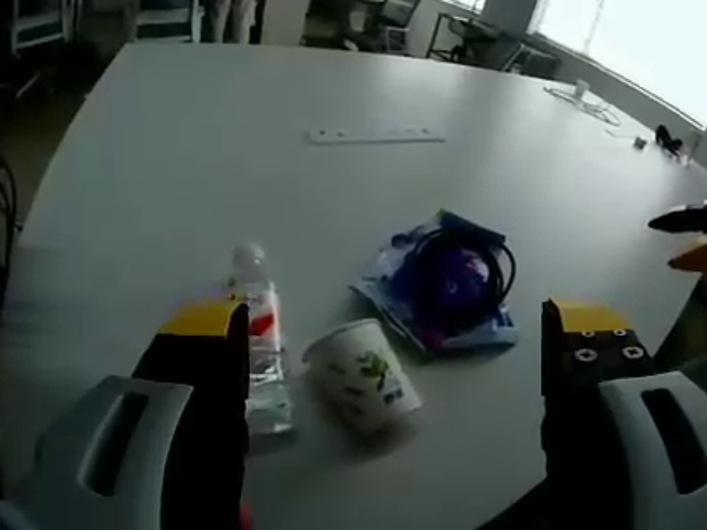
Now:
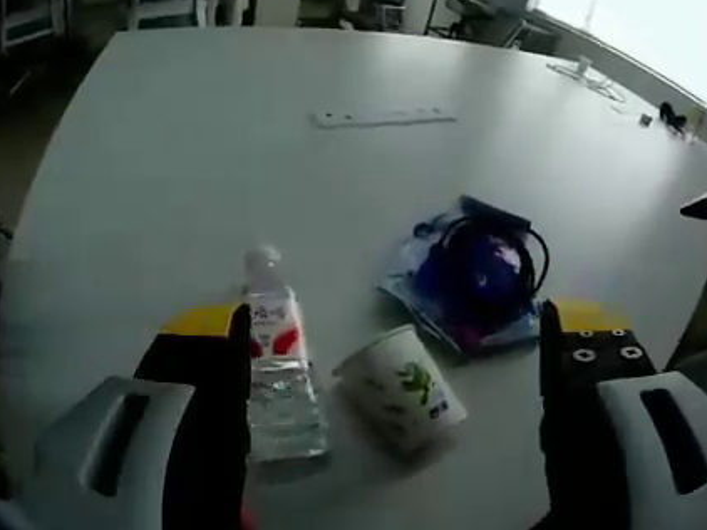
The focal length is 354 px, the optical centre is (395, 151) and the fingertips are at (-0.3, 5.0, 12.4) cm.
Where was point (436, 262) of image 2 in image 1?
[409, 269]
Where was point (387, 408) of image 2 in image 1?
[347, 390]
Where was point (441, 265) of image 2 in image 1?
[413, 272]
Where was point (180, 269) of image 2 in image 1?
[175, 262]
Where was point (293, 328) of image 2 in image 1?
[269, 314]
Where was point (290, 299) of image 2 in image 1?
[270, 290]
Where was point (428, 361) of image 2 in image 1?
[388, 353]
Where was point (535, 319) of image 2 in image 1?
[503, 324]
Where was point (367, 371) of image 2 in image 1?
[332, 357]
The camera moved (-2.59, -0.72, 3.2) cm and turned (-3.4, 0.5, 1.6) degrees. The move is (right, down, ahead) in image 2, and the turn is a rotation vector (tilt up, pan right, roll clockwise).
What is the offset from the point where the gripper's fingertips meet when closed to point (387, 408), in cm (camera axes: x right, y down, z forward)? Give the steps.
Same point in image 1: (347, 390)
Lens distortion: too large to triangulate
Depth ≈ 18.1 cm
Right of the camera ≈ -0.5 cm
Down from the camera ≈ 16.2 cm
From the fingertips = (right, down, depth) - fingertips = (-0.5, 16.2, 18.1) - (-0.3, 5.0, 12.4) = (-0.2, 11.2, 5.7) cm
Would the fingertips close on that exact spot? no
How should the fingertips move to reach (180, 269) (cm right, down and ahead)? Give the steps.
Same point in image 1: (175, 262)
Lens distortion: too large to triangulate
Depth ≈ 27.1 cm
Right of the camera ≈ -20.0 cm
Down from the camera ≈ 10.9 cm
From the fingertips = (right, down, depth) - fingertips = (-20.0, 10.9, 27.1) - (-0.3, 5.0, 12.4) = (-19.7, 5.9, 14.7) cm
Would the fingertips close on that exact spot? no
